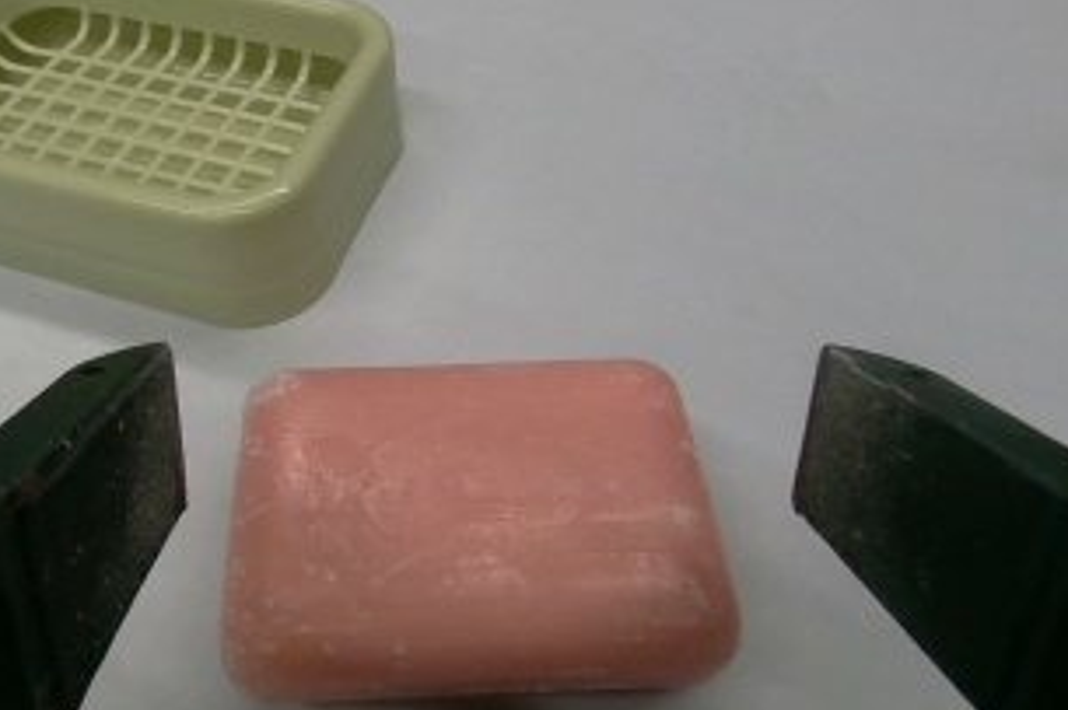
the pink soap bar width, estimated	5.0 cm
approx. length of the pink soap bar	7.3 cm
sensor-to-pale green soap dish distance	19.2 cm
